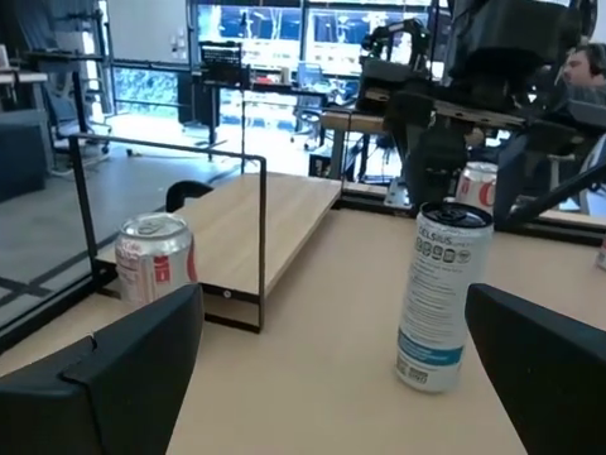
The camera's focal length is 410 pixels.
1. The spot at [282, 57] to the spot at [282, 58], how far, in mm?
10 millimetres.
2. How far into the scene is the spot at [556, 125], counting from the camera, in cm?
31.2 centimetres.
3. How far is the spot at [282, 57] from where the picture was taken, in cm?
350.4 centimetres.
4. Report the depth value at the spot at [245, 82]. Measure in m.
3.402 metres.
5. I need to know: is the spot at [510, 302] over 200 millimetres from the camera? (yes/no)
No.
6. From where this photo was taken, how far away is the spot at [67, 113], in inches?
138.9 inches.
